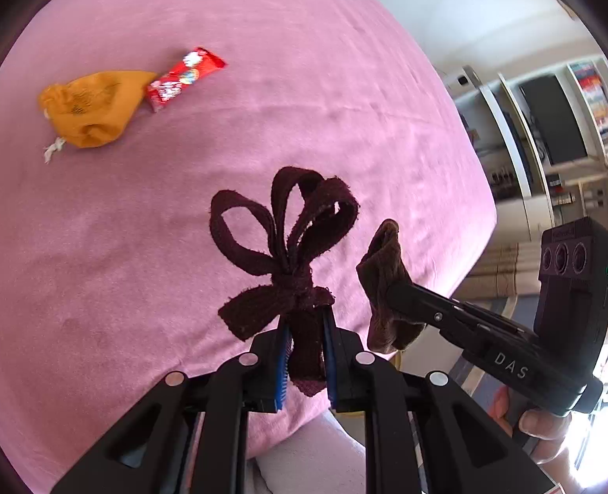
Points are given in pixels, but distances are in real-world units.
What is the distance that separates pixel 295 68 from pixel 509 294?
1227 millimetres

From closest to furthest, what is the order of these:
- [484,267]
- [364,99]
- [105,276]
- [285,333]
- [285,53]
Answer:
[285,333], [105,276], [285,53], [364,99], [484,267]

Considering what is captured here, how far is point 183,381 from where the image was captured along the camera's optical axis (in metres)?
0.06

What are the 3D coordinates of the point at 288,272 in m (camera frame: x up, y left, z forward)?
(-0.010, 0.006, 0.098)

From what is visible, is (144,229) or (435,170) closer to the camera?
(144,229)

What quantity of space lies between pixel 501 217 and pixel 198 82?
1447 millimetres

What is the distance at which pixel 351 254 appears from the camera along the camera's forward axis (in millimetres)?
295

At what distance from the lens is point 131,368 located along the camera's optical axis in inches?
6.49

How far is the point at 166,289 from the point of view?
0.643 ft

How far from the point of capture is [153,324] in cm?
18.4

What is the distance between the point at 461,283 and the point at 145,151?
1.36m

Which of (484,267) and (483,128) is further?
(483,128)

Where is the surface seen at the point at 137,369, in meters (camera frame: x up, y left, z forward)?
(-0.115, 0.160, 0.168)

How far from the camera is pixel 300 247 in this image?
93 mm

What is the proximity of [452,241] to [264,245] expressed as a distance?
36.6 cm

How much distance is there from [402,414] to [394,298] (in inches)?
3.95

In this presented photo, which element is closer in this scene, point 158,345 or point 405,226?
point 158,345

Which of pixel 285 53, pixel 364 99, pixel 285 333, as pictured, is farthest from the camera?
pixel 364 99

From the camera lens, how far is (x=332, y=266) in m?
0.28

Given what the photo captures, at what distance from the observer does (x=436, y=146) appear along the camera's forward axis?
1.425 feet

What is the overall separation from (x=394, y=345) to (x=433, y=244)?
0.28 m

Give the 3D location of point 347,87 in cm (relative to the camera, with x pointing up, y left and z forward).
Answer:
(26.6, -7.1, 33.4)

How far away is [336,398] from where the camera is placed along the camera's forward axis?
6.3cm
